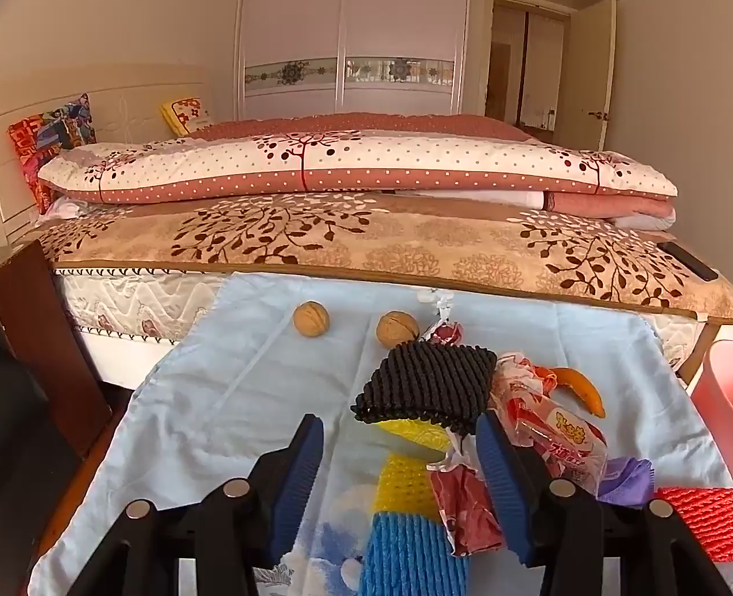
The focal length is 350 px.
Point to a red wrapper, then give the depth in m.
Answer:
[468, 511], 0.144 m

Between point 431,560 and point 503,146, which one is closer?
point 431,560

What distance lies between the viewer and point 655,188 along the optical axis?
0.56 metres

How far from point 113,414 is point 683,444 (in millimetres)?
1156

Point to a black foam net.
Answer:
(426,382)

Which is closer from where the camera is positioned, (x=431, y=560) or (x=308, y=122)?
(x=431, y=560)

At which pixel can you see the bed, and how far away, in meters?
[399, 237], 0.537 meters

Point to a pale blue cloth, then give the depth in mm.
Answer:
[237, 387], 275 mm

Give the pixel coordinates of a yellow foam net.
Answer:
[403, 482]

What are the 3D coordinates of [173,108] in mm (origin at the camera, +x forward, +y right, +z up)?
(1506, -1058, 1040)

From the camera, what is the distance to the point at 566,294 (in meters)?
0.46

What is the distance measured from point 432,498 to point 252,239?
1.564 ft

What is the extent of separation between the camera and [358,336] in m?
0.34

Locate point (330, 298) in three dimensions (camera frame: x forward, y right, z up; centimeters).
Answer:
(38.3, -3.9, -0.1)

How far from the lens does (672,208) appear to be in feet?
1.97

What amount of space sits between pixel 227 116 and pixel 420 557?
2890mm

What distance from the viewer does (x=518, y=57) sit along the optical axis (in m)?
2.68

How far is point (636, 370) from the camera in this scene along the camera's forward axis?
11.13 inches

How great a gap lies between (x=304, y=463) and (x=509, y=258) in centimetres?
47.1

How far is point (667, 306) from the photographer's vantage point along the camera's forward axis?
43.6 cm

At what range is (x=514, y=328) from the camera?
35.0 cm

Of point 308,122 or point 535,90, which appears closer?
point 308,122
